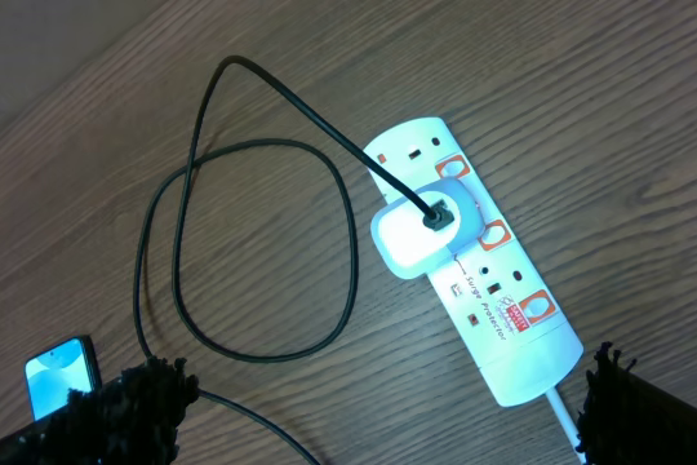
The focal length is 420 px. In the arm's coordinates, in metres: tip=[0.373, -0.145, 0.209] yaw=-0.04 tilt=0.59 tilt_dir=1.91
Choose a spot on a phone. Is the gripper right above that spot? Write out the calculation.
Phone: at (61, 370)
Where the gripper would land: (458, 314)
Gap right in the image ~ -0.366 m
Gap up in the image ~ -0.064 m
Image right, in the arm's axes = (cos(yaw), sin(yaw)) = (cos(-0.04), sin(-0.04)) = (0.999, -0.040)
Image up, in the arm's axes = (-sin(yaw), cos(yaw)) = (0.040, 0.999)
Move = gap right * image right + gap up * image up = -0.366 * (0.999, -0.040) + (-0.064) * (0.040, 0.999) = (-0.368, -0.049) m
New position = tip + move = (0.373, -0.145) + (-0.368, -0.049) = (0.005, -0.194) m
Distance to move = sqrt((-0.368)**2 + (-0.049)**2) = 0.371 m
Lined up (within 0.02 m)? 0.371 >= 0.02, so no
